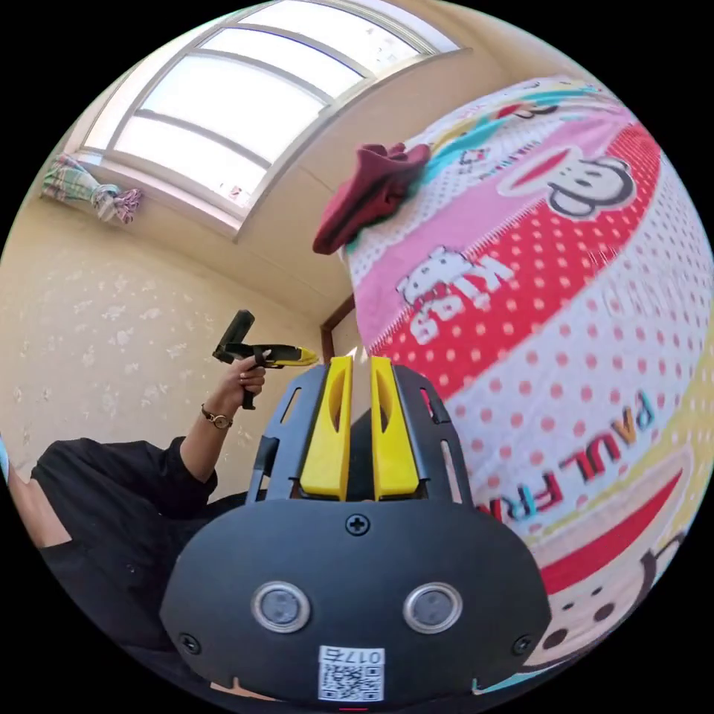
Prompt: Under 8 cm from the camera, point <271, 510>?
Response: Yes.

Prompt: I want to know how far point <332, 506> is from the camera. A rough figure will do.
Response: 5 cm.

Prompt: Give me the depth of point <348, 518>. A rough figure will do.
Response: 5 cm.

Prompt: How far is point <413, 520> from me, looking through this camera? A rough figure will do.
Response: 4 cm.

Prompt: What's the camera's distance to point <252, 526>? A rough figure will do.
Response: 4 cm.

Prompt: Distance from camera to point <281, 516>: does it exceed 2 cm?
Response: Yes.

